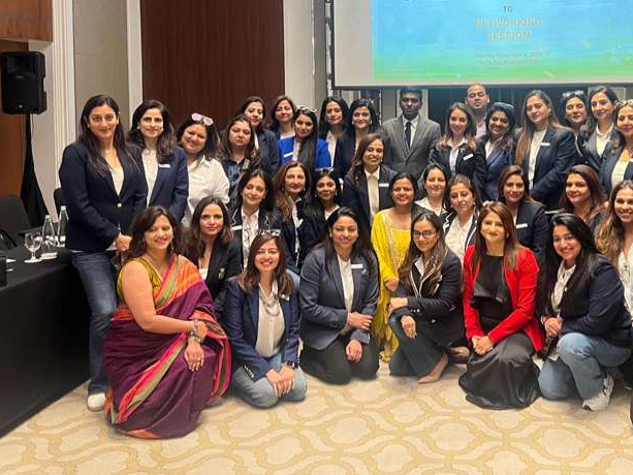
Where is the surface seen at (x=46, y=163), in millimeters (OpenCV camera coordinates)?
(-2231, -614, 6749)

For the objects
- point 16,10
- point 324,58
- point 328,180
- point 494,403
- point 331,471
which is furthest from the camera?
point 324,58

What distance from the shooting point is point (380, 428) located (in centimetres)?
333

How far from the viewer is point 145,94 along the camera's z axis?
7.79 meters

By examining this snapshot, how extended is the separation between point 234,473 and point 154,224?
3.62 feet

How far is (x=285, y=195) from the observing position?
4463 mm

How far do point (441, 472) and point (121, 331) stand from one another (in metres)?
1.50

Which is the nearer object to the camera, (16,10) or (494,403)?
(494,403)

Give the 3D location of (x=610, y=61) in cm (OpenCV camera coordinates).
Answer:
(253, -152, 656)

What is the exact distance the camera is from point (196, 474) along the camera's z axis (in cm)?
293

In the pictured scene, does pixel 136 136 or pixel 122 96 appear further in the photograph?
pixel 122 96

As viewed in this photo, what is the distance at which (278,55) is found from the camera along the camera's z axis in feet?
24.1

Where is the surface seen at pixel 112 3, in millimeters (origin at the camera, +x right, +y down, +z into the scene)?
(-1845, -2122, 7306)

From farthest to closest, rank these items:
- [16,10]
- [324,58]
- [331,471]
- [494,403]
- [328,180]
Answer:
[324,58] > [16,10] > [328,180] > [494,403] > [331,471]

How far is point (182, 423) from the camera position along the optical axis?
11.0ft

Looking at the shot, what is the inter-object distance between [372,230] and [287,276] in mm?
723

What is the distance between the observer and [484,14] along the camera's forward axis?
6817mm

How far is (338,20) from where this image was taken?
7.20 meters

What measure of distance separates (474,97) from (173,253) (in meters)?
2.42

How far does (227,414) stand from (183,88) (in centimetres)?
473

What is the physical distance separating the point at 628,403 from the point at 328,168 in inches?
86.4

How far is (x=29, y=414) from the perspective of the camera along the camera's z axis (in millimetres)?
3585

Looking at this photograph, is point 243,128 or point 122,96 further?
point 122,96
